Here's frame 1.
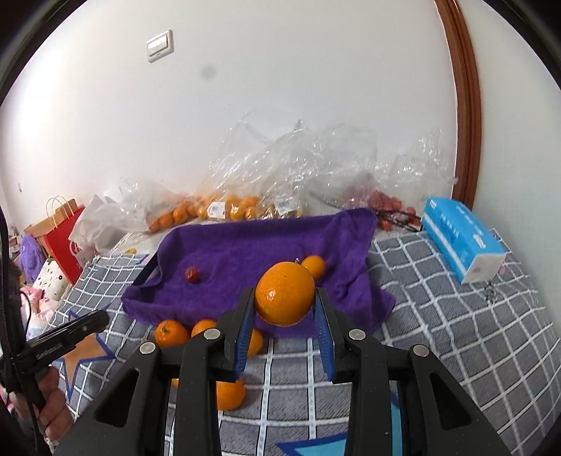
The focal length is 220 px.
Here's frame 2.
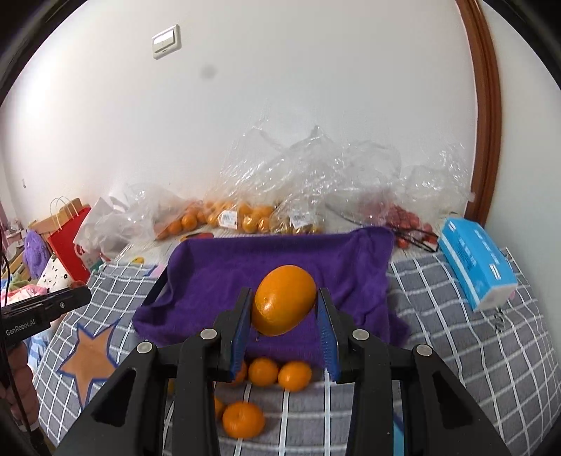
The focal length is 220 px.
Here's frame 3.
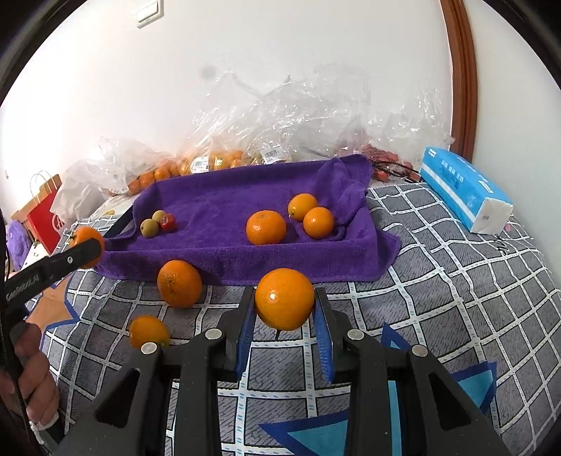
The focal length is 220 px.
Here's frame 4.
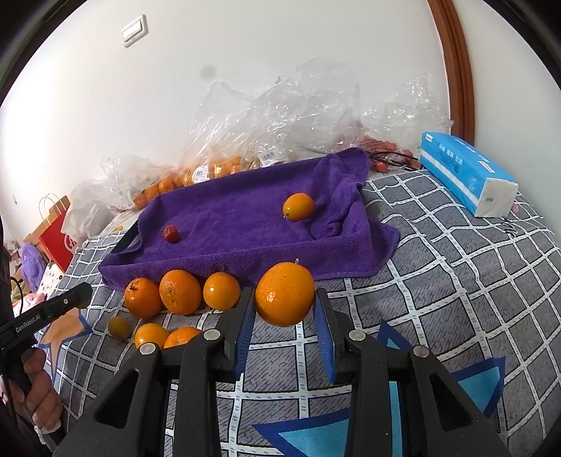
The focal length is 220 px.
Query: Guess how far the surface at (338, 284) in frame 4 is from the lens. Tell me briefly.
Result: Estimated at 17.3 cm.
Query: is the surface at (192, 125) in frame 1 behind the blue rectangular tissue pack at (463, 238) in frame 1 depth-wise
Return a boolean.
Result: True
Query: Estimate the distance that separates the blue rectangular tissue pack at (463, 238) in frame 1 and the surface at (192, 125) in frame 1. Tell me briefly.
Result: Best guess: 61.7 cm.
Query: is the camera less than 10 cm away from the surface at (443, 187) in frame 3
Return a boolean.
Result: False
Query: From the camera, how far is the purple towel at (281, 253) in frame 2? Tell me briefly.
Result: About 37.3 cm from the camera.
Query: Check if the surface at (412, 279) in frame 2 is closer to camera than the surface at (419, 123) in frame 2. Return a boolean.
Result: True
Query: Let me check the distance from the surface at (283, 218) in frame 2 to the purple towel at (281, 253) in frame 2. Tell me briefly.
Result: Best guess: 8.2 cm.
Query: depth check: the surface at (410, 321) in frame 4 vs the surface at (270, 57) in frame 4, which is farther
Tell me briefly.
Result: The surface at (270, 57) in frame 4, by depth.
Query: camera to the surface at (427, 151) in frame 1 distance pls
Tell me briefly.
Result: I'd estimate 36.2 cm.
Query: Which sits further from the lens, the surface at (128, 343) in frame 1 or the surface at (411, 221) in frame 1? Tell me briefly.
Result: The surface at (411, 221) in frame 1 is the farther one.
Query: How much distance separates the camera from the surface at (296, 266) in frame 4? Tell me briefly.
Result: About 11.8 cm from the camera.
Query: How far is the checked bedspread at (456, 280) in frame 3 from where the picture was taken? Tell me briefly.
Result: Somewhere near 15.1 cm.
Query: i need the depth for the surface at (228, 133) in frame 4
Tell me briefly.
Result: 41.3 cm, roughly.
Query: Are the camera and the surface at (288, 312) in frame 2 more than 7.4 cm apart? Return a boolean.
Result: True
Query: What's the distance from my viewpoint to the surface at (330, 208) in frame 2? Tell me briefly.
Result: Maybe 39.0 cm.
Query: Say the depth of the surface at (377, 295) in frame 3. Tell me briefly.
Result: Looks like 16.5 cm.
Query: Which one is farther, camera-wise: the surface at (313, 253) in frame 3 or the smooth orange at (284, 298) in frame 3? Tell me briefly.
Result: It's the surface at (313, 253) in frame 3.
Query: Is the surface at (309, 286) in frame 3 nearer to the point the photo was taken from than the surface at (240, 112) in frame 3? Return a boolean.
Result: True
